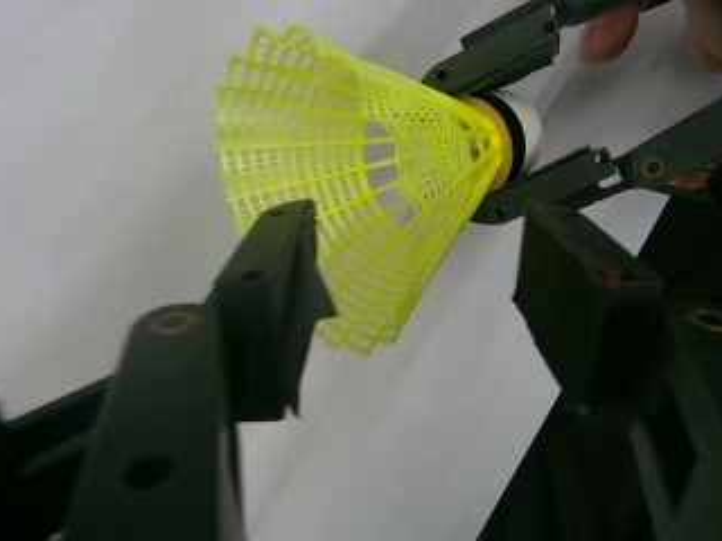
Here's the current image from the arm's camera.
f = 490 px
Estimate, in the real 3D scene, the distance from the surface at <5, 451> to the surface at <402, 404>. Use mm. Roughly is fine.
About 140 mm
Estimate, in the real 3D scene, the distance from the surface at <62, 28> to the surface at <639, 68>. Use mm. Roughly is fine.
About 214 mm
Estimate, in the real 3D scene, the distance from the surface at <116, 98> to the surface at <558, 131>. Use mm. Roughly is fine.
About 161 mm
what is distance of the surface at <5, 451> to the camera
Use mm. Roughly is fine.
About 66 mm
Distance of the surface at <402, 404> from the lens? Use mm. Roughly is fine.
About 189 mm
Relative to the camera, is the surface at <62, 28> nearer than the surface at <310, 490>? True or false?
True
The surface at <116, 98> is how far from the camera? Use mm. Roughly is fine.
About 160 mm
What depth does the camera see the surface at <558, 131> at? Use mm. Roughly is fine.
About 193 mm
